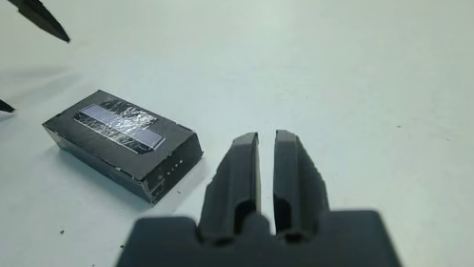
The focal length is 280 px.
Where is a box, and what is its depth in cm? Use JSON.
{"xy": [145, 152], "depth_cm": 19.3}
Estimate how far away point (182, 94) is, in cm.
28.0
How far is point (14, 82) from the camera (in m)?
0.300
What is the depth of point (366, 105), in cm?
26.7
